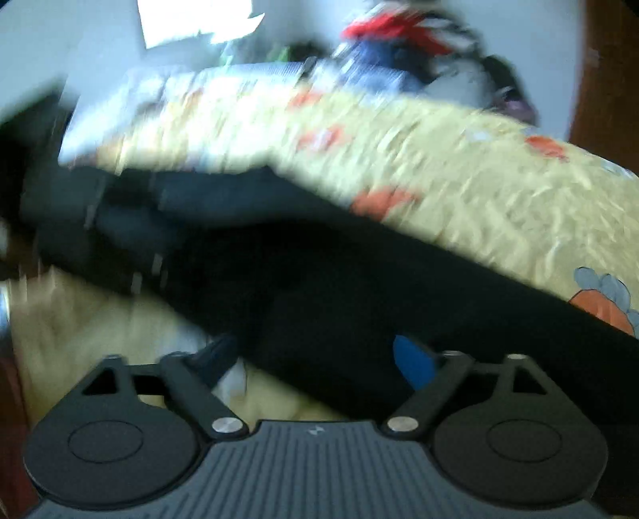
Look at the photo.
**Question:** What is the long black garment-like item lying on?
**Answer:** the yellow bedspread

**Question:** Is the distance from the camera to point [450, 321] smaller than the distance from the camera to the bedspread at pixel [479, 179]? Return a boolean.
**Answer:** true

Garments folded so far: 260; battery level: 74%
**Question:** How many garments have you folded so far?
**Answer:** 260 garments

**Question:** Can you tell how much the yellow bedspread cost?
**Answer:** No, I can't tell its price

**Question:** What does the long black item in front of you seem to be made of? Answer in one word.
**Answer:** Fabric

